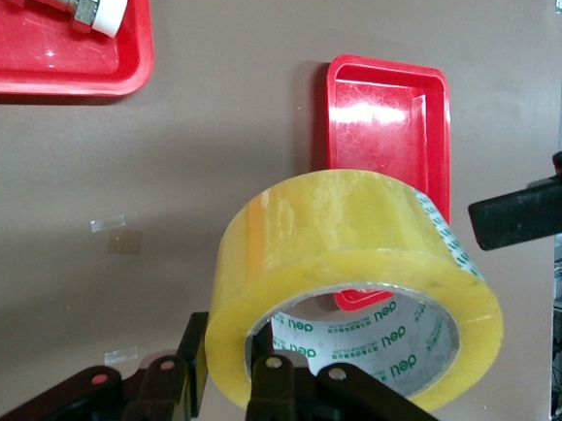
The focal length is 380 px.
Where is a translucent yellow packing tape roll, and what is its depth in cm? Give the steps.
Position in the image: (323, 232)
Endpoints: (213, 287), (491, 291)
Span in pixels = sqrt((491 - 213)^2 + (291 - 287)^2) = 278 px
Real span ≈ 9.4 cm
Depth = focal length * real span / span in pixels = 380 * 9.4 / 278 = 12.8 cm
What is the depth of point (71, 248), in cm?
33.9
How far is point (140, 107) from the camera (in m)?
0.37
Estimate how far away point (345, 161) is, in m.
0.52
